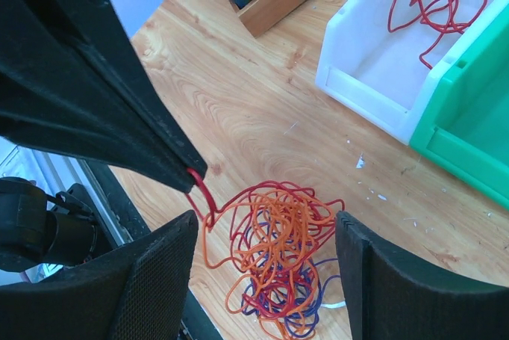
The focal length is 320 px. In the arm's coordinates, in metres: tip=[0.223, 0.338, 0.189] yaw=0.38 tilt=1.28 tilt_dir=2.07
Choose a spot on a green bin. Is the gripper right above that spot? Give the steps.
Green bin: pixel (507, 130)
Spot straight below the gripper: (344, 265)
Error right in the image ≈ 0.155 m
Error up in the image ≈ 0.108 m
Image right, in the arm's axes = (cos(yaw), sin(yaw)) = (cos(0.38), sin(0.38)) = (0.929, 0.371)
Image up, in the arm's axes = (-sin(yaw), cos(yaw)) = (-0.371, 0.929)
Move = error right × image right + error up × image up = 0.155 × (0.929, 0.371) + 0.108 × (-0.371, 0.929) = (0.104, 0.158) m
Goal = tip + move = (0.223, 0.338) + (0.104, 0.158) = (0.327, 0.496) m
Length of the move = √(0.104² + 0.158²) = 0.189 m
Lined up (within 0.02 m)? 0.189 ≥ 0.02, so no
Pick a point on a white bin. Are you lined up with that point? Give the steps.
White bin: pixel (374, 75)
Spot straight below the gripper: (344, 265)
Error right in the image ≈ 0.050 m
Error up in the image ≈ 0.200 m
Image right, in the arm's axes = (cos(yaw), sin(yaw)) = (cos(0.38), sin(0.38)) = (0.929, 0.371)
Image up, in the arm's axes = (-sin(yaw), cos(yaw)) = (-0.371, 0.929)
Move = error right × image right + error up × image up = 0.050 × (0.929, 0.371) + 0.200 × (-0.371, 0.929) = (-0.028, 0.204) m
Goal = tip + move = (0.223, 0.338) + (-0.028, 0.204) = (0.195, 0.542) m
Length of the move = √((-0.028)² + 0.204²) = 0.206 m
Lined up (within 0.02 m)? 0.206 ≥ 0.02, so no
